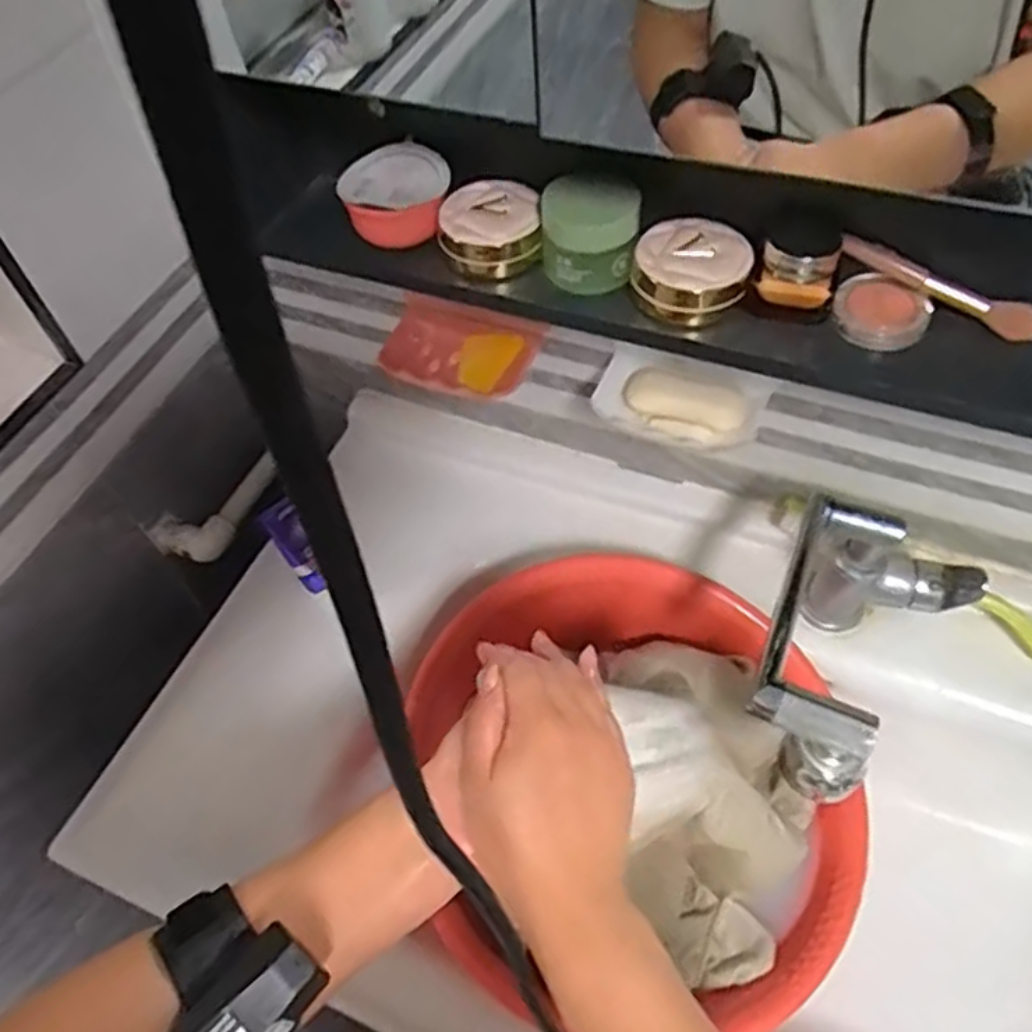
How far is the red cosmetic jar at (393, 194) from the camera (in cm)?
60.2
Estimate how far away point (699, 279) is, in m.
0.526
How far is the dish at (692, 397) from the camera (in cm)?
67.2
